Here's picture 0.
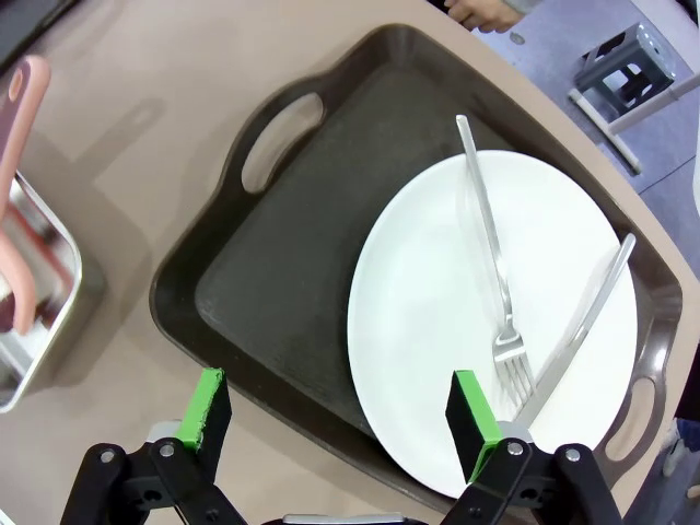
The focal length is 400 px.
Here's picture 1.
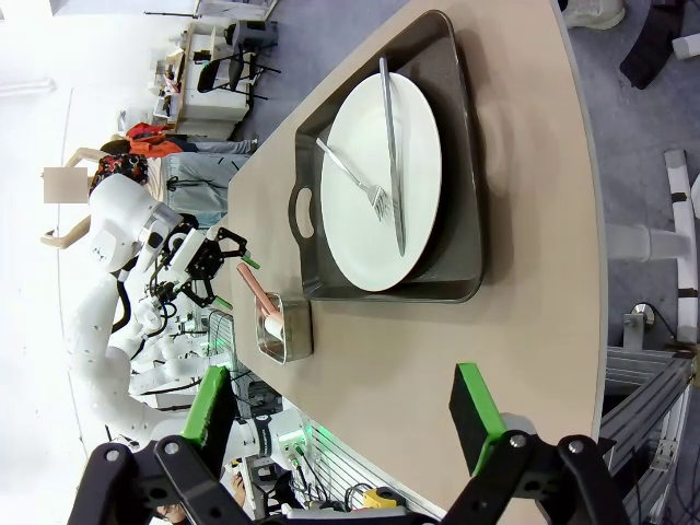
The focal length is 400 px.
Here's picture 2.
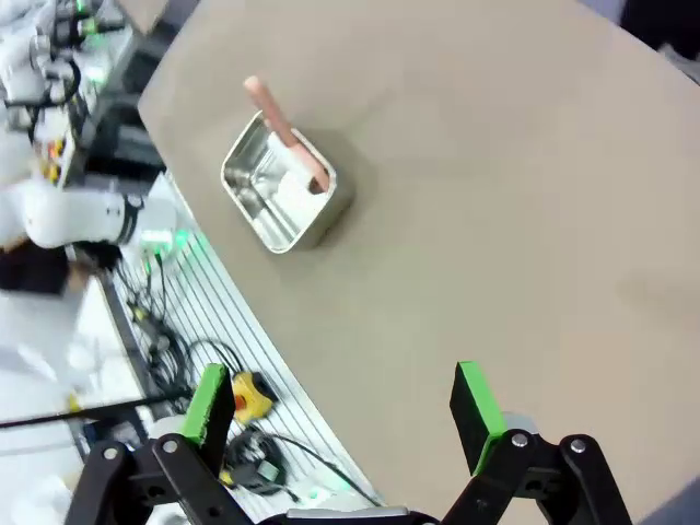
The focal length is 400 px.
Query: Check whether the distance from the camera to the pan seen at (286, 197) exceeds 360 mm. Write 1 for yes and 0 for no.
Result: 1
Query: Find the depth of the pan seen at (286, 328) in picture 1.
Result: 652 mm
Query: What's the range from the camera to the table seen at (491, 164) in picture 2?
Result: 393 mm
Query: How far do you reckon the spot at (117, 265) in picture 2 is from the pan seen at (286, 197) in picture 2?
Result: 837 mm
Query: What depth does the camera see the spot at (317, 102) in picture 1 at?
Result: 638 mm
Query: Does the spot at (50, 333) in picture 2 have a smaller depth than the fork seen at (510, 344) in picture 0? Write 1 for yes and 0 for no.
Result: 0
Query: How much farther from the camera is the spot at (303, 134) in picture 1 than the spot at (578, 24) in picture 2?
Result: 299 mm
